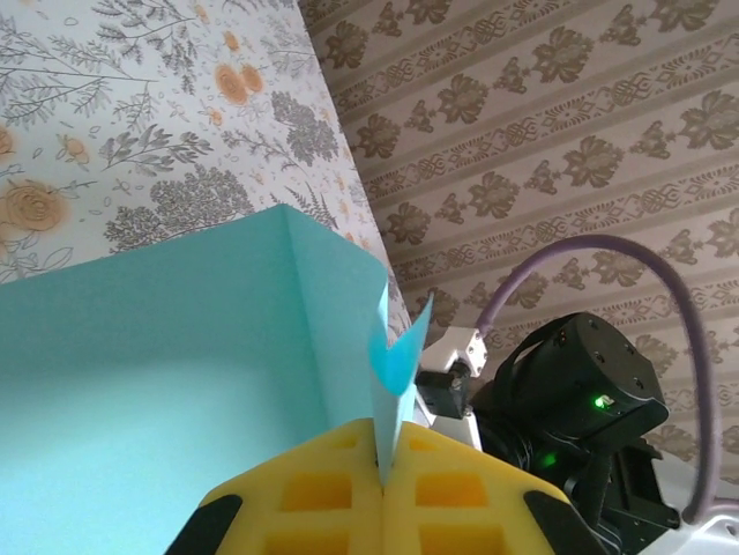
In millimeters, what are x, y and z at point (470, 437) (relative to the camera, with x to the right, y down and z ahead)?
(47, 77, 217)

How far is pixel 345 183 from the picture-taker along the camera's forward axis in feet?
1.968

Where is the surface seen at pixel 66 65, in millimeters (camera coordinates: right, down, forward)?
(-201, -139, 291)

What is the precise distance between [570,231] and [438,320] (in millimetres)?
241

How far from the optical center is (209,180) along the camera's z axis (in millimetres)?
379

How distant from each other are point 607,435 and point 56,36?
1.380 feet

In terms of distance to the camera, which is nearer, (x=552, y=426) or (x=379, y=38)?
(x=552, y=426)

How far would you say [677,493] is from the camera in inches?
11.33

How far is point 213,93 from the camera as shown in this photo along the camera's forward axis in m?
0.412

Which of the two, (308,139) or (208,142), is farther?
(308,139)

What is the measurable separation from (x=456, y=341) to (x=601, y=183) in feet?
1.577

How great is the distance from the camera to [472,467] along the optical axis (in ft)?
0.231

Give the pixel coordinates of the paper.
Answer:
(162,370)

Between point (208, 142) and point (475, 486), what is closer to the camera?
point (475, 486)

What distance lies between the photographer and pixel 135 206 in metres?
0.311

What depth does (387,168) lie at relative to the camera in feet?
2.282

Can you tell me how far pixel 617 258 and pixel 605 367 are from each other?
427mm

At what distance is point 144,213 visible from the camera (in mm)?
316
